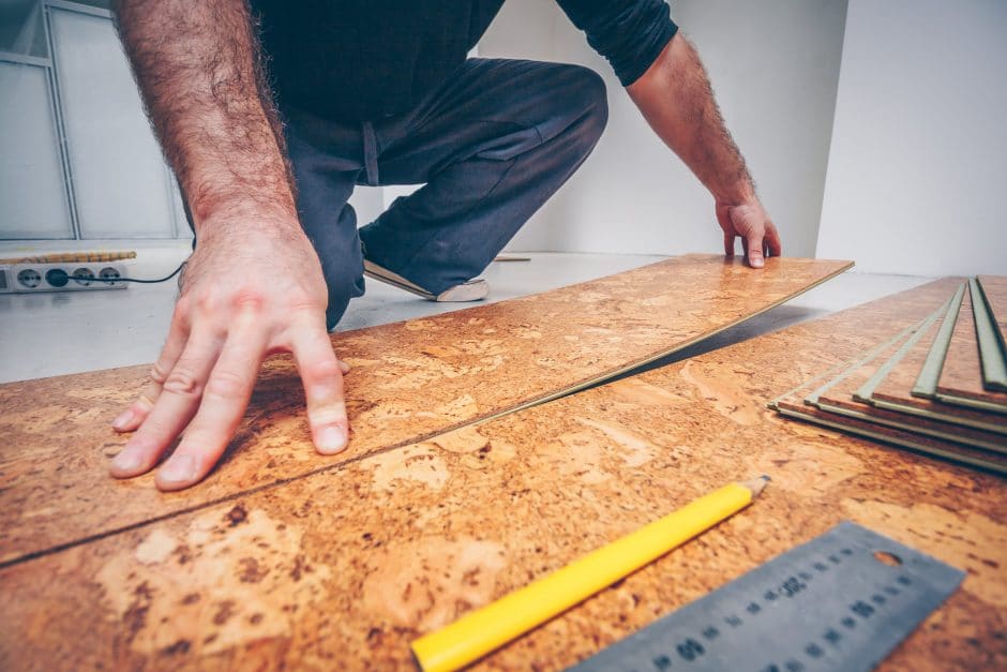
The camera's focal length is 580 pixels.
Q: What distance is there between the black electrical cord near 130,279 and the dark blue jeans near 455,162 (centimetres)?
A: roughly 64.5 cm
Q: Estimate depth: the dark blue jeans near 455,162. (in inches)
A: roughly 32.2 in
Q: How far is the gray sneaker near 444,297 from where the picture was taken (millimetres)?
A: roughly 884 mm
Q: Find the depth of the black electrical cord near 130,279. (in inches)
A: roughly 40.2 in
